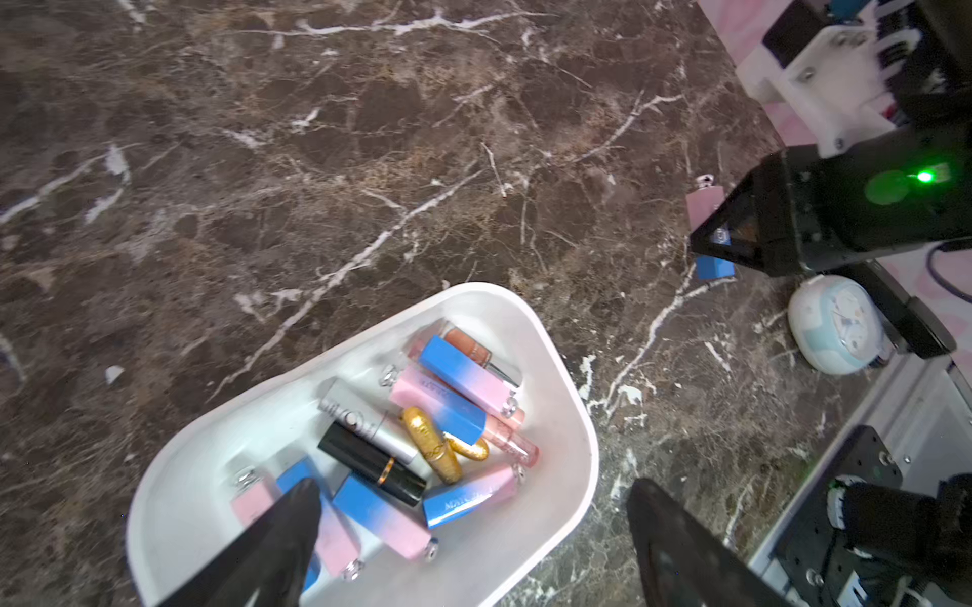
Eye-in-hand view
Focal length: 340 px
Q1. What's the approach distance from the fingertips to the pink-to-blue square lipstick tube seen at (450, 502)? (Unit: cm)
A1. 9 cm

Q2. Horizontal alignment with the storage box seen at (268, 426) requires moving which way, left or right?
A2. left

Q3. How far in front of the end effector tip, along its axis, is the storage box? (Unit: cm)
A3. 11 cm

Q4. Compute the x-y correction (end-effector frame, no approach) needed to point the gripper at the pink-to-blue square lipstick tube seen at (450, 502). (Unit: cm)
A4. 2 cm to the left / 14 cm down

